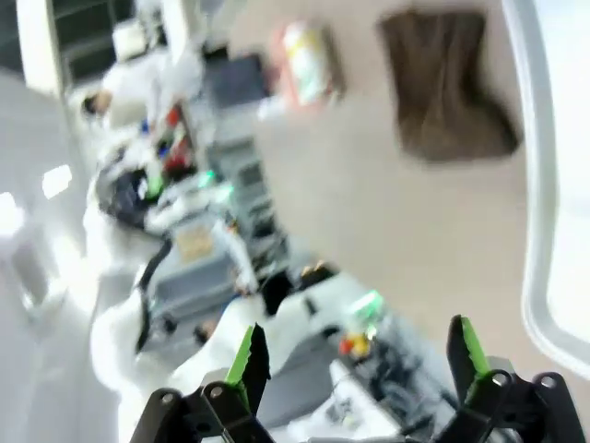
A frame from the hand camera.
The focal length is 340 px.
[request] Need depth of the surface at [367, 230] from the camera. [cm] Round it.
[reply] 51
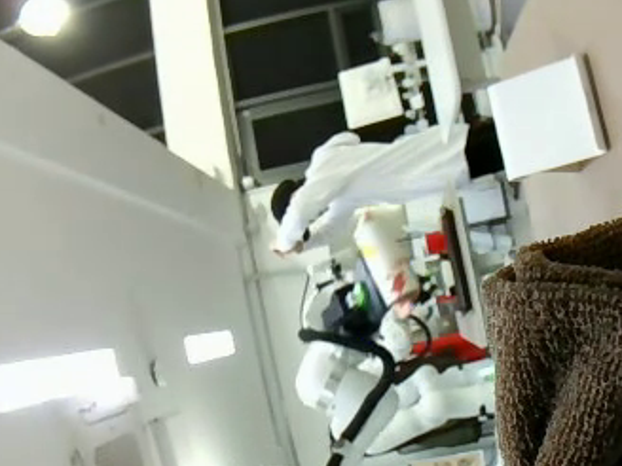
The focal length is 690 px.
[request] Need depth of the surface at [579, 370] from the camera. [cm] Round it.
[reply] 11
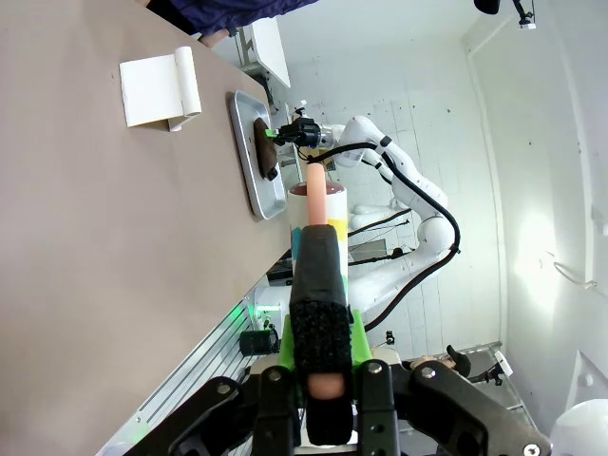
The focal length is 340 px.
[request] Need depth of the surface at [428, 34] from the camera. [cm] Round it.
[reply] 314
